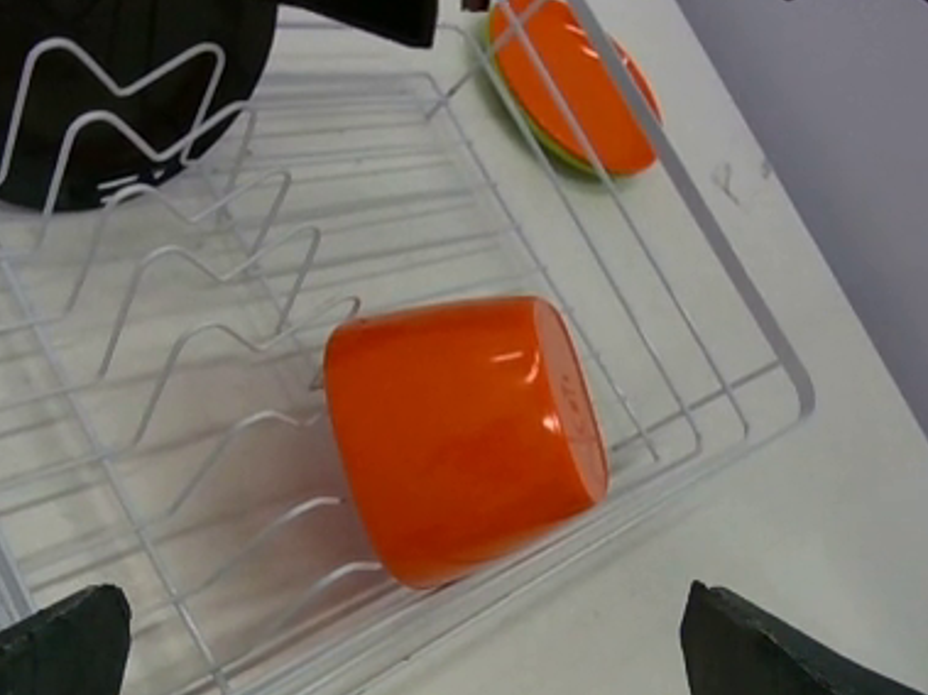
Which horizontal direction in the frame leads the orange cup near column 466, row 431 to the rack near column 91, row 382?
left
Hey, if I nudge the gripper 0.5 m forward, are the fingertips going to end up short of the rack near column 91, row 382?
no
